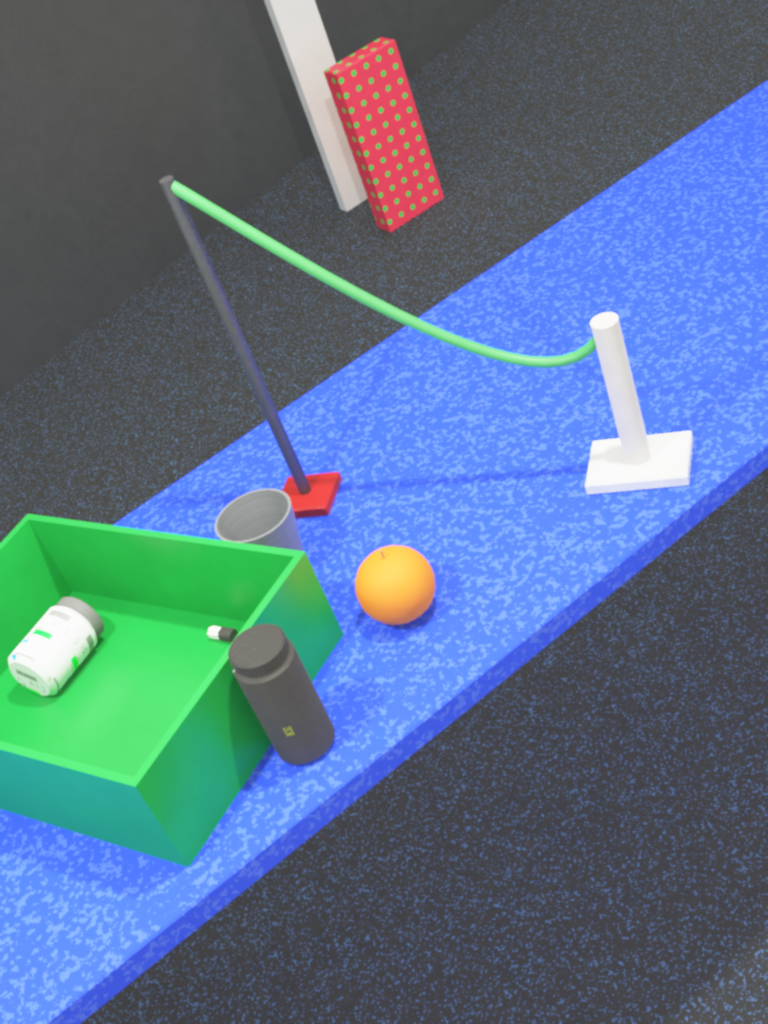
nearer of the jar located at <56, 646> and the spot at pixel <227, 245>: jar located at <56, 646>
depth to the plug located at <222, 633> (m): 1.46
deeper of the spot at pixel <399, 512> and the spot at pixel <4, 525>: spot at pixel <4, 525>
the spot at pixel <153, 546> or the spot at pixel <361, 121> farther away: spot at pixel <361, 121>
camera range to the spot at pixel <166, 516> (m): 1.69
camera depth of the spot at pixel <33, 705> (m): 1.49
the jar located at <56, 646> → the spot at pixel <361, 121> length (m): 2.70
